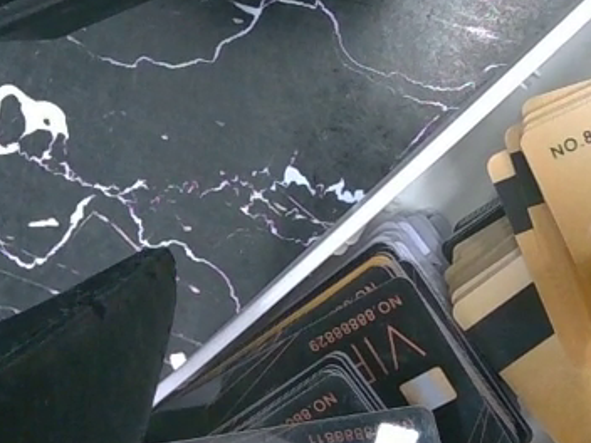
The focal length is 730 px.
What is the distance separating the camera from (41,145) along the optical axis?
0.252 meters

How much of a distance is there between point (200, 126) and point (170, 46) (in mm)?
27

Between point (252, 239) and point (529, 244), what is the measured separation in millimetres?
103

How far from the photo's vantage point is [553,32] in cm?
19.0

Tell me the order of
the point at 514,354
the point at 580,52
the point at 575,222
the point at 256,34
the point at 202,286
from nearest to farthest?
the point at 575,222 → the point at 514,354 → the point at 580,52 → the point at 256,34 → the point at 202,286

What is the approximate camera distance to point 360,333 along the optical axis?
0.167 meters

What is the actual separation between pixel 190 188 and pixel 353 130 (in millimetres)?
57

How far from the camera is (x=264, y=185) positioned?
9.09 inches

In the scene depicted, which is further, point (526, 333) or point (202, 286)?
point (202, 286)

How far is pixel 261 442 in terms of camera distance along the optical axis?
0.169 meters

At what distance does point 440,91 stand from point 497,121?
1.9 centimetres

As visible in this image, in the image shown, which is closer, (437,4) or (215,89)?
(437,4)

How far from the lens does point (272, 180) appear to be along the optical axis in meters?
0.230

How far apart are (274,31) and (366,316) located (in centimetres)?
9.8

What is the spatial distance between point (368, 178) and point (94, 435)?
12.4cm

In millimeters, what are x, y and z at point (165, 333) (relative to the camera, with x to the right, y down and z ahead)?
(-25, 22, 151)

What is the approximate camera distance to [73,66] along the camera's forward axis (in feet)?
0.794

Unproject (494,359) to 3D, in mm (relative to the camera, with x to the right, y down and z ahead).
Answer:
(47, 32, 167)

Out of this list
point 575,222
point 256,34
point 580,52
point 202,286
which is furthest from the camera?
point 202,286

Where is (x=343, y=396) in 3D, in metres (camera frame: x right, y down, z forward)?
(0.011, 0.039, 0.163)

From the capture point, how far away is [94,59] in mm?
239

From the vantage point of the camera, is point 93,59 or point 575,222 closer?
point 575,222

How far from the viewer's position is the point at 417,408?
157mm
